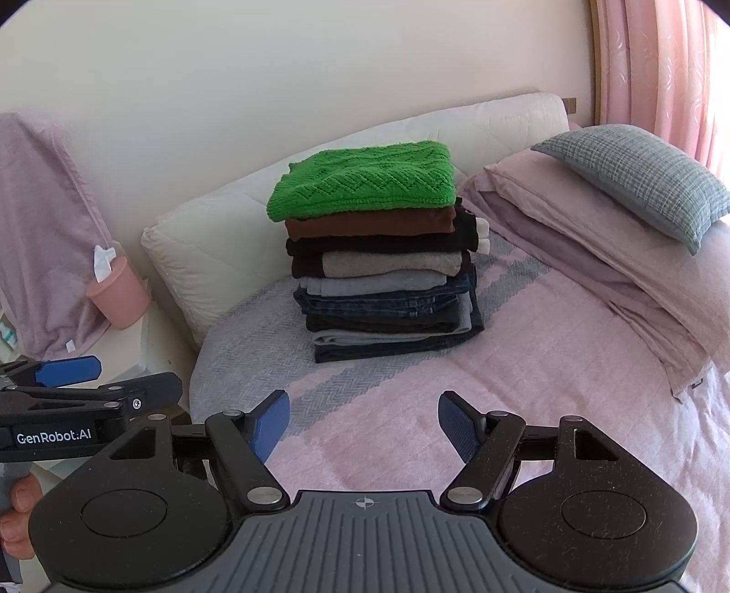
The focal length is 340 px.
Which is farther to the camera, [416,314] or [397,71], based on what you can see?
[397,71]

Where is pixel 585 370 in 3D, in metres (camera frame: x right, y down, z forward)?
(0.339, 0.082, 0.437)

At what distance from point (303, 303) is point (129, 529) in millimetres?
454

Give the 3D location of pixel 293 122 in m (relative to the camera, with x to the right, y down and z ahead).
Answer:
(-0.176, -0.485, 0.735)

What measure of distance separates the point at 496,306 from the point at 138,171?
0.829 meters

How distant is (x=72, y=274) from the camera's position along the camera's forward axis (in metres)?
0.626

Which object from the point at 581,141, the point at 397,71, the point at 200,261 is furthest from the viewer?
the point at 397,71

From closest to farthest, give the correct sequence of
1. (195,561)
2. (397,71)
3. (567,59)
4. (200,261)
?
(195,561), (200,261), (397,71), (567,59)

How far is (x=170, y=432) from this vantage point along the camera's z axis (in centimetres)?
7.4

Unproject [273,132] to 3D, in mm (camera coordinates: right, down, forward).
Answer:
(-224, -453, 729)

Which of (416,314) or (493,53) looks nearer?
(416,314)

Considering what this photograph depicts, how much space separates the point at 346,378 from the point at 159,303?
63.5 cm

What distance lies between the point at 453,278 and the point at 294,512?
42.2 cm

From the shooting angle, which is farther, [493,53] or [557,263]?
[493,53]

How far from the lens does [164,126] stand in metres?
0.592

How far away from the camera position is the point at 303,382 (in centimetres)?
52.2

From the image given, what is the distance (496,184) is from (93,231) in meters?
0.956

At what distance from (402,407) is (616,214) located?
1.703 feet

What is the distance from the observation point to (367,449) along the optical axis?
424 mm

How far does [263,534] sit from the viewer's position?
46mm

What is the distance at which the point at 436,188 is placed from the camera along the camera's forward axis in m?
0.372

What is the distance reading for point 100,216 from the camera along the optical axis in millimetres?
610

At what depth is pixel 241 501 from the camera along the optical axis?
0.179 feet
